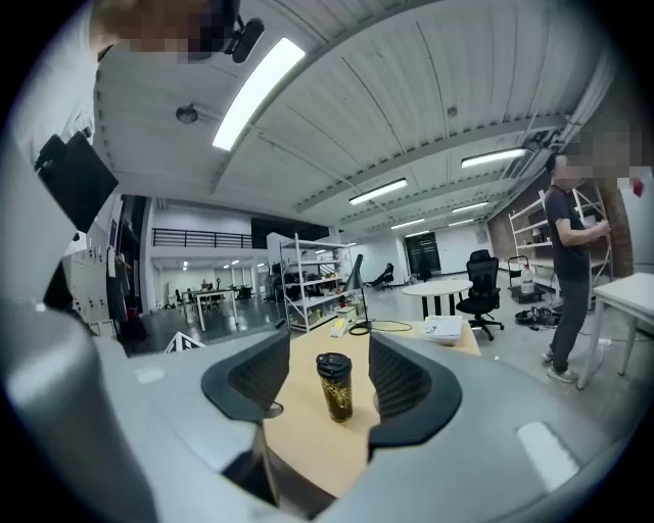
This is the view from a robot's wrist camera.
### What distance separates point [425, 187] from the camera in metres?
3.07 m

### How much further from the lens than the bottle at [334, 387] is point [394, 176] in metres?
2.30 m

### Quick check: how far is point [275, 186] from the bottle at [334, 387] in metres?
2.93 m

### What is the distance between the camera and point [423, 139] in metres?
1.64 m

### How far from the camera would you say point [453, 143] is in metres?
1.50 m

### Under 1 m from the camera, point [370, 142]? Reply YES or NO.
NO

### Depth reading at point [252, 190] in metres?
2.49 m

### quick q: point [275, 186] under 2 m from the cam? Reply YES or NO.
NO

